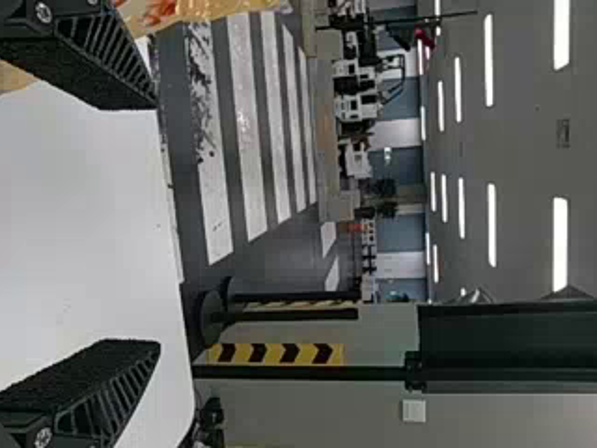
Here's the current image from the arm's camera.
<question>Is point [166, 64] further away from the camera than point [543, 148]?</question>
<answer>no</answer>
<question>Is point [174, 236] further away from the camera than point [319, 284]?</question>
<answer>no</answer>
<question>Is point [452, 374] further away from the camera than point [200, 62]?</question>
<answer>no</answer>
